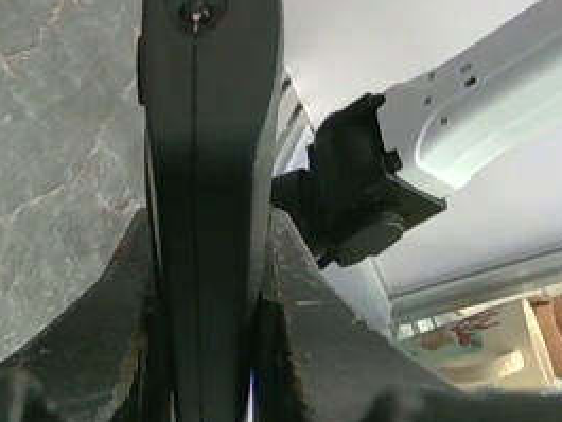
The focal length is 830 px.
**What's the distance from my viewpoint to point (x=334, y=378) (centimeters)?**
Approx. 8.1 centimeters.

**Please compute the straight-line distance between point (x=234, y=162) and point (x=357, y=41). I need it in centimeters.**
Approx. 77.3 centimeters.

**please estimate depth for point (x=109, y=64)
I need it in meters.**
Approx. 0.513 meters.

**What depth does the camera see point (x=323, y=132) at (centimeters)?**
Approx. 55.1 centimeters.

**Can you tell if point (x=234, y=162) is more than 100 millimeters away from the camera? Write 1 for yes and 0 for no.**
0

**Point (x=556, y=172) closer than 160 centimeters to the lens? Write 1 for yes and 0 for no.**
1

